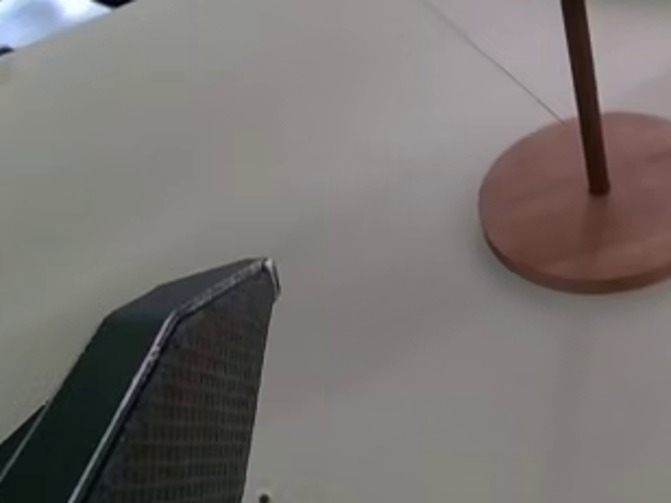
How long would a straight line from point [5, 347] to point [571, 192] be? In inches, please. Roughly is fine.
14 inches
Which one is closer up, point [532, 486] or point [504, 151]?
Point [532, 486]
In three-dimensional space, how far apart are point [423, 314] and point [532, 486]? In inches, please. Roughly is fine.
5 inches
How far off is point [5, 347] from whoever took this picture? In inches, please. Roughly is fine.
21 inches
Give me the range from the camera to point [194, 443]. In inches, please. Roughly is fine.
3 inches
What depth does the camera see point [423, 314] at? In inches, please. Roughly is fine.
18 inches
How far back from the lens is point [9, 334]? In inches, please. Roughly is fine.
22 inches
